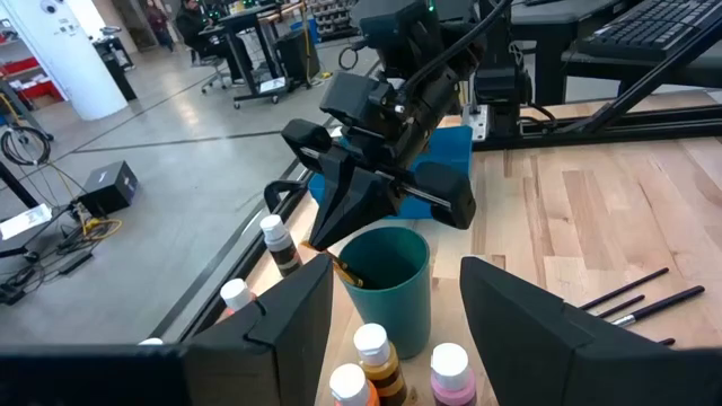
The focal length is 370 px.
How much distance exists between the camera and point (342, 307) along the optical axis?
455 mm

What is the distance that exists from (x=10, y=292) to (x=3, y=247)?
0.579 m

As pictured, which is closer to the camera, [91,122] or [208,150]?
[208,150]

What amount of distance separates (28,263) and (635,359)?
3.364 metres

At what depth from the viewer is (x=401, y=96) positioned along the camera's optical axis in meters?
0.276

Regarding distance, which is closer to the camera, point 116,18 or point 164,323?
point 164,323

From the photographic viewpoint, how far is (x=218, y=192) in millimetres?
2727

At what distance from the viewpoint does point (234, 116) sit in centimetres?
410.0

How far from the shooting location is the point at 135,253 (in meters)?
2.320

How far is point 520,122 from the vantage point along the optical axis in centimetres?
66.5

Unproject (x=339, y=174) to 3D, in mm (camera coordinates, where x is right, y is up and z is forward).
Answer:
(-21, 27, 308)

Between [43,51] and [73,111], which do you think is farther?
[73,111]

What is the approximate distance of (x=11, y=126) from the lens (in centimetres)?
263.5

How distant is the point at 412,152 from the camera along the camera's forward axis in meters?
0.315

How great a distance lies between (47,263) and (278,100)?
2.644 meters

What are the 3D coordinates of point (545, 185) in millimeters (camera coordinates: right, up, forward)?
(279, 32, 561)

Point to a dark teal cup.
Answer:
[389, 282]

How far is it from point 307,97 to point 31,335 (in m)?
3.114
